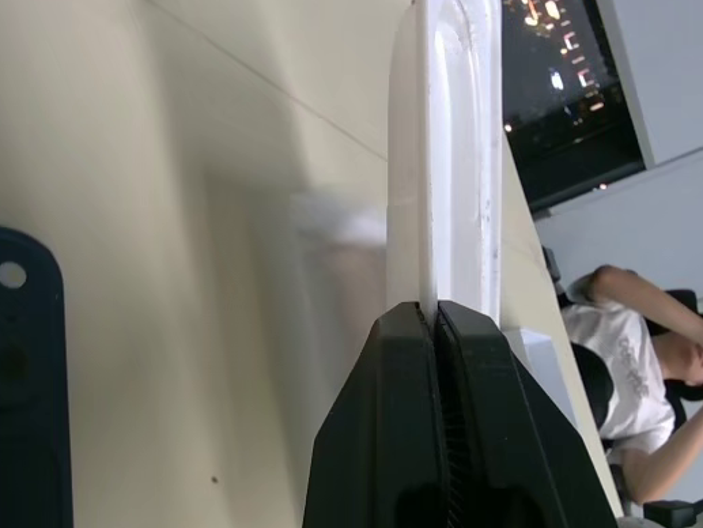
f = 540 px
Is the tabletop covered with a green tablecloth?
No, the tabletop is a bare, cream-coloured surface.
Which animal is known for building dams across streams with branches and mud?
The beaver is known for building dams across streams with branches and mud.
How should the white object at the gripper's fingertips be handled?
It should be held firmly by its thin edge and moved slowly so that it does not slip or strike the table.
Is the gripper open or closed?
The gripper is nearly closed, with its two black fingers brought together at the tips.
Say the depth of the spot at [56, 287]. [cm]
In this image, the depth of the spot at [56, 287] is roughly 13.1 cm.
